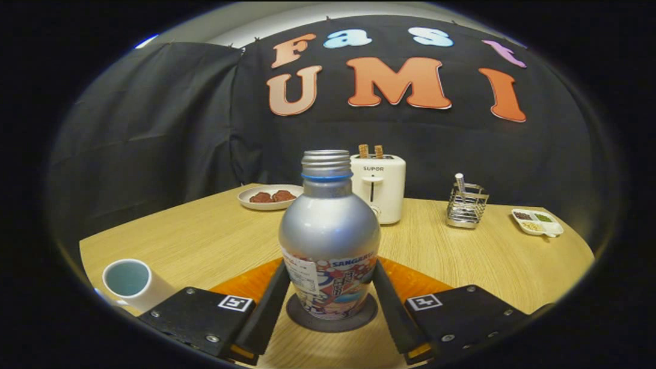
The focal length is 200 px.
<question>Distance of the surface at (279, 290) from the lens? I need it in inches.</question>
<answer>4.2in</answer>
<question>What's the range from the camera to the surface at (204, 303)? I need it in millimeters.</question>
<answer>62mm</answer>
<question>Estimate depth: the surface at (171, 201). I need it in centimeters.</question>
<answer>63.0cm</answer>
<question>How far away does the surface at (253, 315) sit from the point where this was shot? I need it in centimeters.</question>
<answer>6.6cm</answer>
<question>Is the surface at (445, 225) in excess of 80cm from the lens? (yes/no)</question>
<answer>No</answer>
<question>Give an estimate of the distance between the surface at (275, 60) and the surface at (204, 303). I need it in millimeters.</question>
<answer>995mm</answer>
